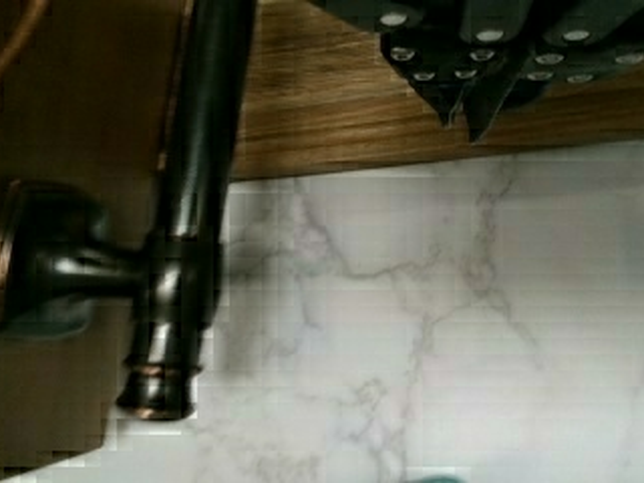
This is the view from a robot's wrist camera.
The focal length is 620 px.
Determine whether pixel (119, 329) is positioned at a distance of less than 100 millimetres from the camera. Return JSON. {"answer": false}
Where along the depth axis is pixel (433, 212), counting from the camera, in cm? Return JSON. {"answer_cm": 26.2}
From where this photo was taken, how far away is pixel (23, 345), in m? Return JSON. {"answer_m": 0.211}
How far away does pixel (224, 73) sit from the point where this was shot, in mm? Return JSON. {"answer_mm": 204}
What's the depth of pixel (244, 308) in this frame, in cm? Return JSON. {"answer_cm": 28.0}
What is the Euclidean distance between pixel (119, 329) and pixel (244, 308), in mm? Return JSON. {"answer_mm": 53}
